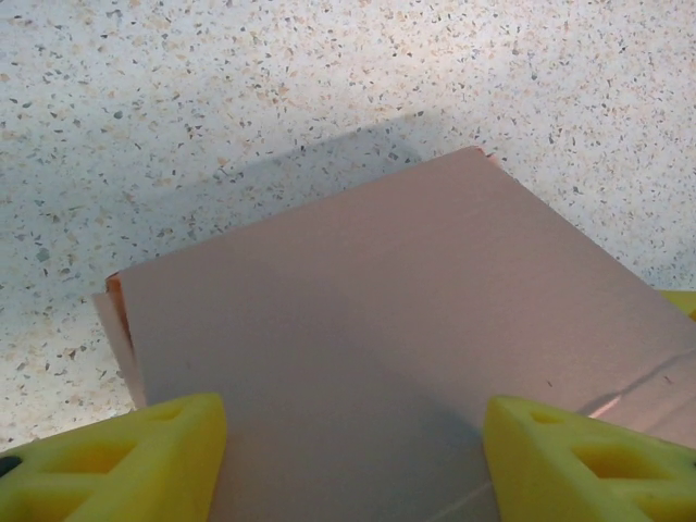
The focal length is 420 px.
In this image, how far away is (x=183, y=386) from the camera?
105 mm

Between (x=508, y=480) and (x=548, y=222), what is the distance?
0.299 ft

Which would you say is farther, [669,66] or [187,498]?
[669,66]

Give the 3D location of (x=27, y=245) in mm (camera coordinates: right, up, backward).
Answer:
(-122, 6, -159)

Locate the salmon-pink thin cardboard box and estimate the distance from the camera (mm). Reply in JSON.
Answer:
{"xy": [359, 283], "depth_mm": 124}

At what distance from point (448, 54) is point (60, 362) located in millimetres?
228

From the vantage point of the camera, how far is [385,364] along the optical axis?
10.8 centimetres

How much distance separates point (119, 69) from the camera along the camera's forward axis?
0.174 metres

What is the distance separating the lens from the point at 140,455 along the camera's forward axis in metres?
0.065

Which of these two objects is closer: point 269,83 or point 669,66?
point 269,83

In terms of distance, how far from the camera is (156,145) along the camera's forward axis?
0.577 ft

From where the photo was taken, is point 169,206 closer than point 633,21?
Yes

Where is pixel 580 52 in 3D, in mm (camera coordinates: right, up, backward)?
(138, 124, -250)

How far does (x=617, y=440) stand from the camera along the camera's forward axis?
0.069 meters

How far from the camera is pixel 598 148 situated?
24.6cm

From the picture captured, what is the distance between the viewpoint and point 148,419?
76mm

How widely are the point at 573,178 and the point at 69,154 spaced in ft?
0.819
